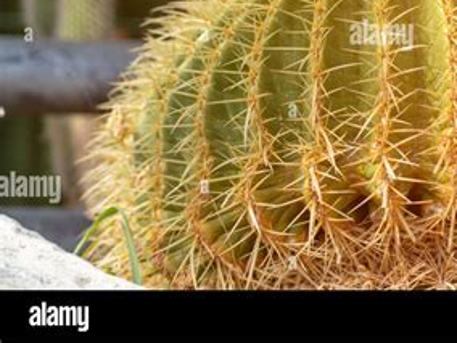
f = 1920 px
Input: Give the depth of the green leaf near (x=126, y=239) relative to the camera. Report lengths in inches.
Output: Somewhere near 52.1 inches.
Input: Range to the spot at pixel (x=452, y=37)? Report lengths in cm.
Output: Roughly 127.0 centimetres.
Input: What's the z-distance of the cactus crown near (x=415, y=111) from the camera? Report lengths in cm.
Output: Depth: 128.0 centimetres.
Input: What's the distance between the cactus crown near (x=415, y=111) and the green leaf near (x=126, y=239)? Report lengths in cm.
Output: 22.2 centimetres or so.
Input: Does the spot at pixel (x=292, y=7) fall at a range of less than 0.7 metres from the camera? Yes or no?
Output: No.
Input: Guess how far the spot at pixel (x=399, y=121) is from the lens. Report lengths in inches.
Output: Depth: 49.9 inches.
